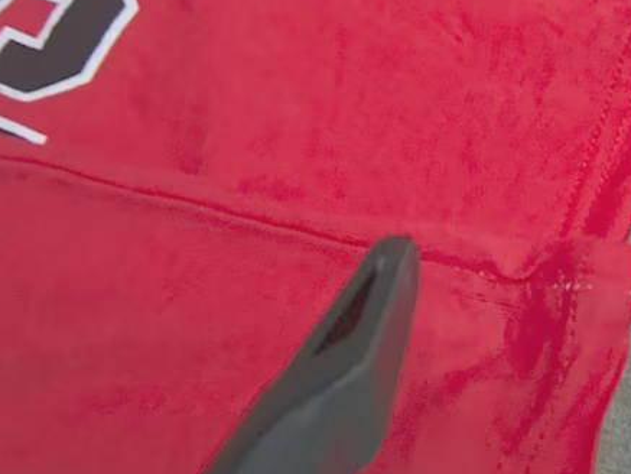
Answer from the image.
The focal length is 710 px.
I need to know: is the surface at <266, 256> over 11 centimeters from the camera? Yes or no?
yes

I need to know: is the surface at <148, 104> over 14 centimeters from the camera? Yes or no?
yes

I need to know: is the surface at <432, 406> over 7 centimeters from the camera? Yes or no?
yes

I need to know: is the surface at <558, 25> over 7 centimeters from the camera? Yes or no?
yes

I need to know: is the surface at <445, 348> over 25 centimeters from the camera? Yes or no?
no

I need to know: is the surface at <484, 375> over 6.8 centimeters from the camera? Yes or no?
yes

